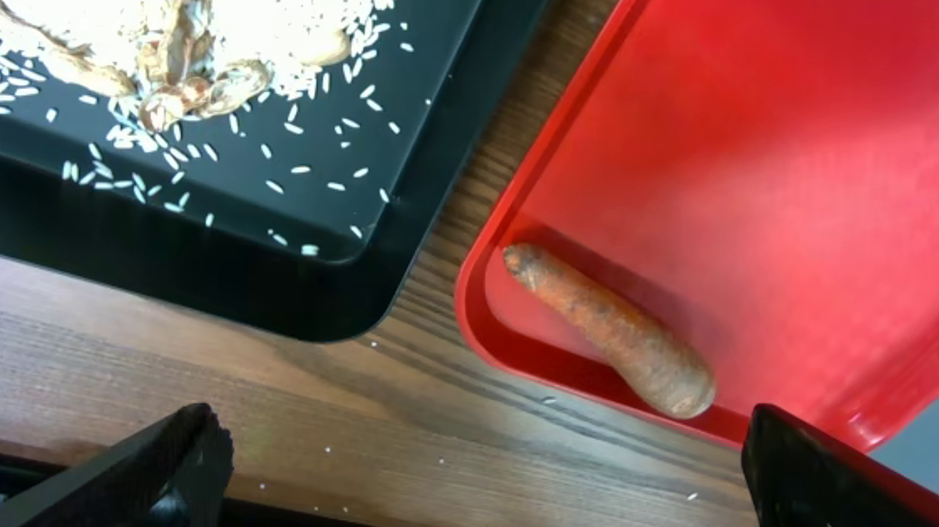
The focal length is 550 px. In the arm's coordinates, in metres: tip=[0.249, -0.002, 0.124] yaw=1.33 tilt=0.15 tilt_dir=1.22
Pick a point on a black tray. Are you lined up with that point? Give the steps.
Black tray: pixel (81, 231)
Where the gripper would land: (438, 203)
Gap right in the image ≈ -0.122 m
Gap up in the image ≈ -0.009 m
Image right, in the arm's axes = (cos(yaw), sin(yaw)) = (cos(1.33), sin(1.33)) = (0.238, 0.971)
Image up, in the arm's axes = (-sin(yaw), cos(yaw)) = (-0.971, 0.238)
Move = gap right × image right + gap up × image up = -0.122 × (0.238, 0.971) + (-0.009) × (-0.971, 0.238) = (-0.020, -0.121) m
Target = tip + move = (0.249, -0.002) + (-0.020, -0.121) = (0.229, -0.123) m
Distance to move = √((-0.020)² + (-0.121)²) = 0.123 m
Lined up (within 0.02 m)? 0.123 ≥ 0.02, so no
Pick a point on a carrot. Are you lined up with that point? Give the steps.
Carrot: pixel (665, 372)
Where the gripper would land: (438, 203)
Gap right in the image ≈ 0.098 m
Gap up in the image ≈ -0.089 m
Image right, in the arm's axes = (cos(yaw), sin(yaw)) = (cos(1.33), sin(1.33)) = (0.238, 0.971)
Image up, in the arm's axes = (-sin(yaw), cos(yaw)) = (-0.971, 0.238)
Move = gap right × image right + gap up × image up = 0.098 × (0.238, 0.971) + (-0.089) × (-0.971, 0.238) = (0.110, 0.074) m
Target = tip + move = (0.249, -0.002) + (0.110, 0.074) = (0.359, 0.072) m
Distance to move = √(0.110² + 0.074²) = 0.133 m
Lined up (within 0.02 m)? 0.133 ≥ 0.02, so no
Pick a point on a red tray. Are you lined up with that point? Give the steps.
Red tray: pixel (770, 174)
Where the gripper would land: (438, 203)
Gap right in the image ≈ 0.148 m
Gap up in the image ≈ -0.009 m (measured parallel to the ground, though from here the point appears above the landing spot)
Image right, in the arm's axes = (cos(yaw), sin(yaw)) = (cos(1.33), sin(1.33)) = (0.238, 0.971)
Image up, in the arm's axes = (-sin(yaw), cos(yaw)) = (-0.971, 0.238)
Move = gap right × image right + gap up × image up = 0.148 × (0.238, 0.971) + (-0.009) × (-0.971, 0.238) = (0.044, 0.142) m
Target = tip + move = (0.249, -0.002) + (0.044, 0.142) = (0.293, 0.140) m
Distance to move = √(0.044² + 0.142²) = 0.149 m
Lined up (within 0.02 m)? 0.149 ≥ 0.02, so no
